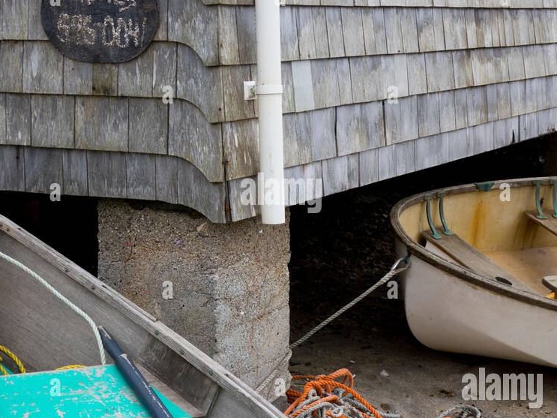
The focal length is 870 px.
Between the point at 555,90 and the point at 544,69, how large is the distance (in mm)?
271

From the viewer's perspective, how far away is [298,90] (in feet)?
13.0

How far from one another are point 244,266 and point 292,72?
0.90 m

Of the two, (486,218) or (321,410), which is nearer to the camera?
(321,410)

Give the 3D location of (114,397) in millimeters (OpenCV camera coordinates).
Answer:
(-551, 631, 2920)

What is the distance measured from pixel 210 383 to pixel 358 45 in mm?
2092

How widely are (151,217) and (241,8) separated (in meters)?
1.02

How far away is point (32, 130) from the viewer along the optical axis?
13.4 ft

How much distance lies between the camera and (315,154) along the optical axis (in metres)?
4.10

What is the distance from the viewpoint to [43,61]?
13.1 feet

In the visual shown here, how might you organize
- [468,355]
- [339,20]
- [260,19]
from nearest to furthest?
[260,19], [339,20], [468,355]

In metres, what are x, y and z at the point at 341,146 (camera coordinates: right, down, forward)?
(0.31, -0.30, 4.30)

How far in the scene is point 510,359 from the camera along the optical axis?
4.80 meters

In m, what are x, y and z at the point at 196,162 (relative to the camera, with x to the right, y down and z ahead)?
(-0.34, -0.19, 3.65)

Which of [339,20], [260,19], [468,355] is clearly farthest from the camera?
[468,355]

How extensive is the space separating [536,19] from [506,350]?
255 centimetres

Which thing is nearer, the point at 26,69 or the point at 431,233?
the point at 26,69

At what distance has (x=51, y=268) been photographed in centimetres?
357

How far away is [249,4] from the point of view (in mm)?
3625

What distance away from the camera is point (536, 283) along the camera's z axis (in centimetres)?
584

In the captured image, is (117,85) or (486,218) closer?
(117,85)

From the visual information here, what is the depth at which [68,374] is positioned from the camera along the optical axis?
304cm

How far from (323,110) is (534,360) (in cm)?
176
